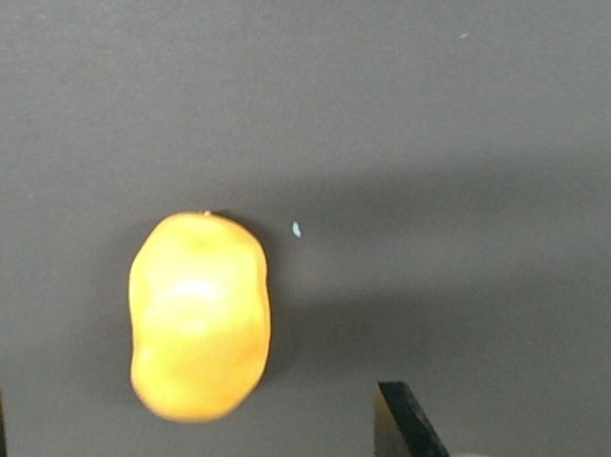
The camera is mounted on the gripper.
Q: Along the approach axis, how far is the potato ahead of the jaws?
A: About 9.8 cm
